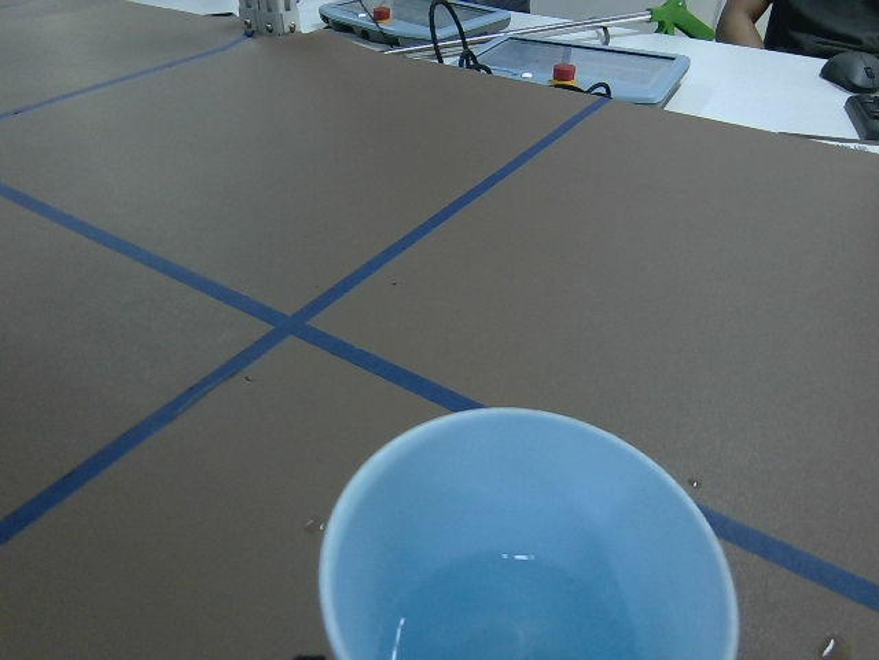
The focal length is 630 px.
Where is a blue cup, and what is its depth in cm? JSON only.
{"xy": [501, 532], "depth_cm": 19.6}
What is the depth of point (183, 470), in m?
0.239
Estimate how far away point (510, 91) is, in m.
0.582
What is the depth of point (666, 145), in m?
0.489
